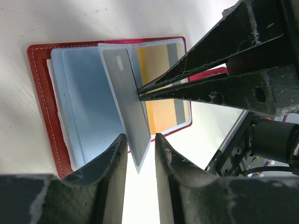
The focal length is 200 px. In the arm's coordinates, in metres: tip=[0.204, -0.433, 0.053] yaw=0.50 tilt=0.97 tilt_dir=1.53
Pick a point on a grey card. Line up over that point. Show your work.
Grey card: at (126, 93)
Going straight down, the gripper lands at: (138, 136)
Offset right in the picture ≈ -0.004 m
Offset up in the picture ≈ 0.033 m
Picture right, in the arm's axes = (cos(yaw), sin(yaw)) = (cos(0.50), sin(0.50)) = (0.878, 0.479)
Picture up, in the arm's axes = (-sin(yaw), cos(yaw)) = (-0.479, 0.878)
Move = offset right × picture right + offset up × picture up = -0.004 × (0.878, 0.479) + 0.033 × (-0.479, 0.878) = (-0.019, 0.027) m
Goal = tip + move = (0.204, -0.433) + (-0.019, 0.027) = (0.185, -0.406) m
Distance to move = √((-0.019)² + 0.027²) = 0.033 m
Lined up before the move (within 0.02 m)? 0.033 ≥ 0.02, so no
